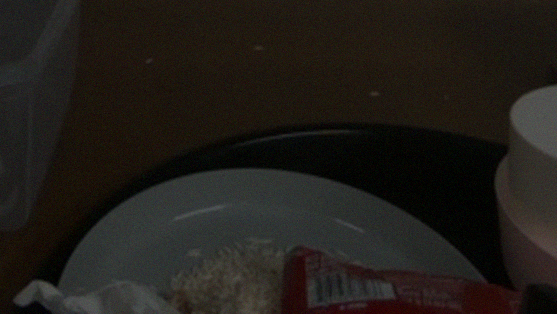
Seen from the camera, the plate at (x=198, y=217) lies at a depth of 35.0 cm.
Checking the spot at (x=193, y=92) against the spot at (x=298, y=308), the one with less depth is the spot at (x=298, y=308).
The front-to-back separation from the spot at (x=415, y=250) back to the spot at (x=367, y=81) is 16.0 cm.
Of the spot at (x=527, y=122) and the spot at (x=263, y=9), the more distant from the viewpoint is the spot at (x=263, y=9).
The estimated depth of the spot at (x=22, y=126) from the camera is 29.1 cm.
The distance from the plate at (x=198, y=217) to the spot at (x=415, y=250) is 10.4 cm.
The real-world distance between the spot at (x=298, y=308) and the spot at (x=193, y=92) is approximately 22.3 cm.
